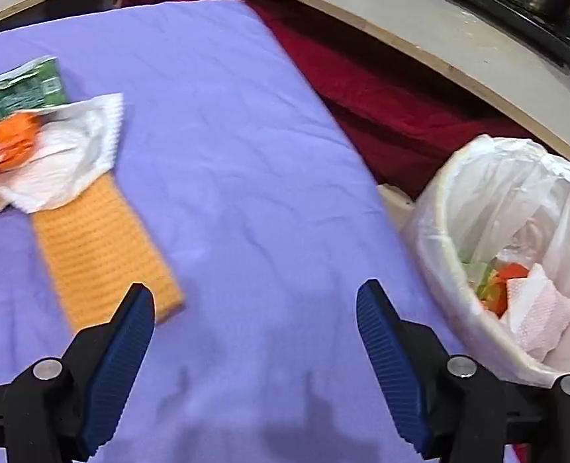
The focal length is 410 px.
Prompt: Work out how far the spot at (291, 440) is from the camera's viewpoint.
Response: Maybe 8.3 inches.

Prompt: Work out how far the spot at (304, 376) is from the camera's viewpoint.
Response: Maybe 9.2 inches.

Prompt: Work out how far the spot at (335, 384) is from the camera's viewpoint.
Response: Maybe 9.2 inches.

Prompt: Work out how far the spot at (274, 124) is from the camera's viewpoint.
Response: Maybe 13.7 inches.

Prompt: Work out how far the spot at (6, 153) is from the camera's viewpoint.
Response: Maybe 8.7 inches.

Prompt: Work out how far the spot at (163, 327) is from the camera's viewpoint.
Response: Maybe 9.2 inches.

